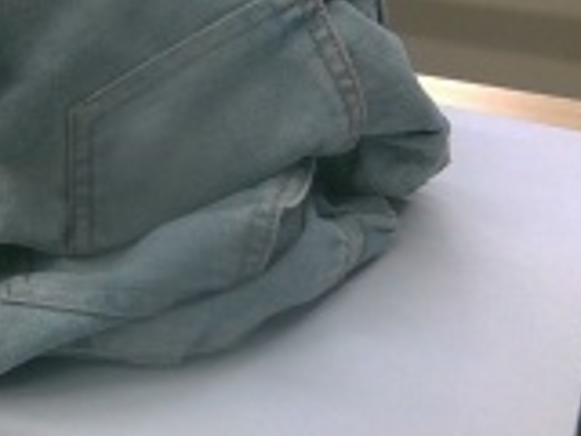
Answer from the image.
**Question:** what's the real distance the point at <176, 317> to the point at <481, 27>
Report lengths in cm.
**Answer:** Looks like 140.5 cm.

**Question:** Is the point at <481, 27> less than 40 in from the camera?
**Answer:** no

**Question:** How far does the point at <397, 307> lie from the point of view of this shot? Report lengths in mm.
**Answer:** About 294 mm from the camera.

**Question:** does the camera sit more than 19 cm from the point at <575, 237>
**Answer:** yes

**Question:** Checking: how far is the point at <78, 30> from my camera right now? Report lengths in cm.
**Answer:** It's about 25.8 cm away.

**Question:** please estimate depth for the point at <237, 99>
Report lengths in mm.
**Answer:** Close to 267 mm.

